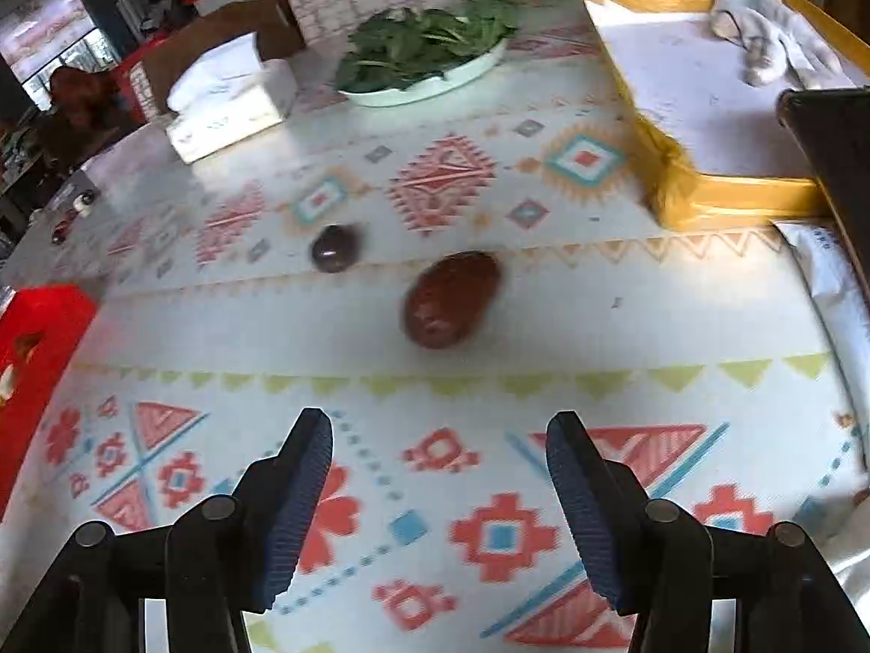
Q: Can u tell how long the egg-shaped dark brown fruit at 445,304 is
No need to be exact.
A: 48 mm
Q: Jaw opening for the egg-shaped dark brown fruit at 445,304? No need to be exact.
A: 32 mm
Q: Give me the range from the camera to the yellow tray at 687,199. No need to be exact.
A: 175 mm
